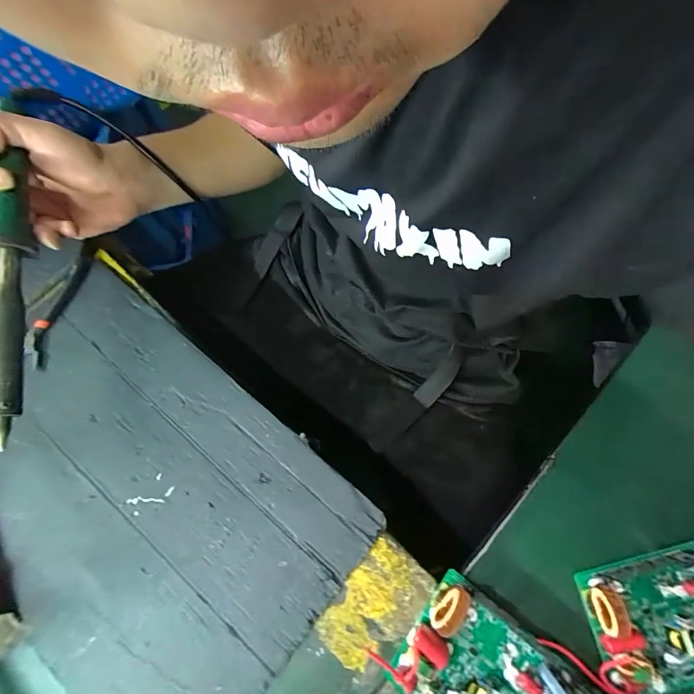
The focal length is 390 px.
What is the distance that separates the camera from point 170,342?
1.333 ft

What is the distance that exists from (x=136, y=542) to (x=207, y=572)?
0.070m

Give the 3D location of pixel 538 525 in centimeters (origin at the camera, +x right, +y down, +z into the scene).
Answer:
(18.9, 17.4, 36.5)

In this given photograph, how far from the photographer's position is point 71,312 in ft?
1.393

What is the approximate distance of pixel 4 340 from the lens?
0.972ft

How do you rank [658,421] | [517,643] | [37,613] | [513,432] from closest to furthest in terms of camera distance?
[517,643], [37,613], [658,421], [513,432]

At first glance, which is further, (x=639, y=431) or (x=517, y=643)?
(x=639, y=431)

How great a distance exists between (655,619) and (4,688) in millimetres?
525

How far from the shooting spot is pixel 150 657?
337 mm

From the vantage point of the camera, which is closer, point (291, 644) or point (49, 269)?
point (291, 644)

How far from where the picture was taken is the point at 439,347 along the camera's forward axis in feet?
1.374

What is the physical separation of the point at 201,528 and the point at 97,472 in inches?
4.22

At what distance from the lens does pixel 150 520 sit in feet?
1.216

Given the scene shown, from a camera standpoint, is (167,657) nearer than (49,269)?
Yes

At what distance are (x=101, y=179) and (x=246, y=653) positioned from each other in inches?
16.02

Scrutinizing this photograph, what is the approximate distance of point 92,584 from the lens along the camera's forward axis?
0.357 meters

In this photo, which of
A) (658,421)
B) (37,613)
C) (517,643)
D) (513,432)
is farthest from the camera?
(513,432)

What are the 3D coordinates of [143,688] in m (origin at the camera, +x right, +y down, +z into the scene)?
(-0.157, 0.270, 0.330)

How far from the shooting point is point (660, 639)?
0.298 metres

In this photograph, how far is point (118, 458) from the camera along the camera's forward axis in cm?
37.5

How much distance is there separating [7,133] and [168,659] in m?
0.420

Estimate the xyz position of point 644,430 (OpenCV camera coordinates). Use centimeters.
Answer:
(32.4, 9.1, 39.2)

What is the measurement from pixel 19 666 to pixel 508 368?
0.520 meters
